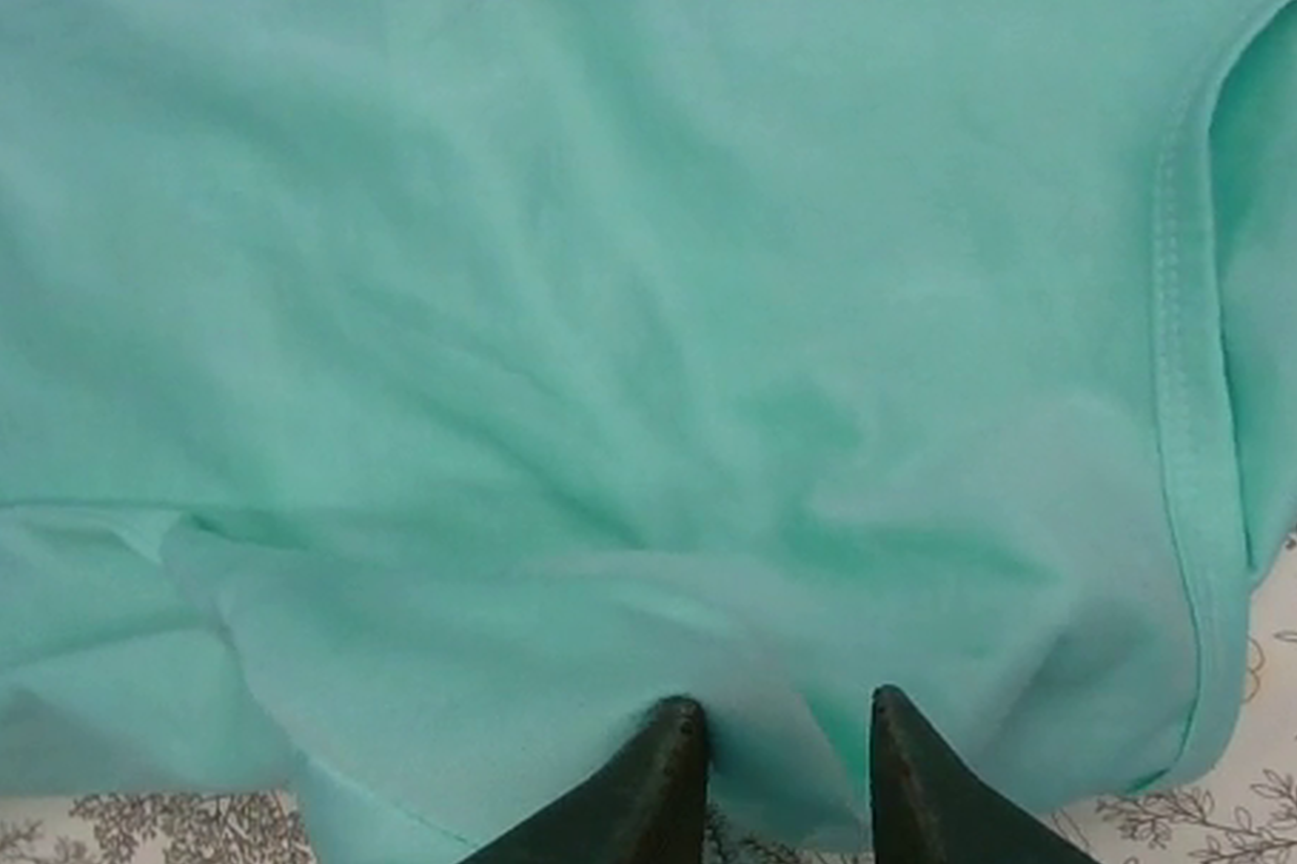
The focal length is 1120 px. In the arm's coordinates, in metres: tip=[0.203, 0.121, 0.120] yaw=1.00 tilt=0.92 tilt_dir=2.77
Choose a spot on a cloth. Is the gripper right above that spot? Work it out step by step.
Cloth: pixel (474, 315)
Where the gripper would land: (881, 676)
Gap right in the picture ≈ -0.105 m
Gap up in the picture ≈ 0.084 m
Picture right, in the arm's axes = (cos(yaw), sin(yaw)) = (cos(1.00), sin(1.00)) = (0.540, 0.841)
Picture up, in the arm's axes = (-sin(yaw), cos(yaw)) = (-0.841, 0.540)
Move = gap right × picture right + gap up × picture up = -0.105 × (0.540, 0.841) + 0.084 × (-0.841, 0.540) = (-0.127, -0.043) m
New position = tip + move = (0.203, 0.121) + (-0.127, -0.043) = (0.076, 0.078) m
Length of the move = √((-0.127)² + (-0.043)²) = 0.134 m
Lined up (within 0.02 m)? 0.134 ≥ 0.02, so no
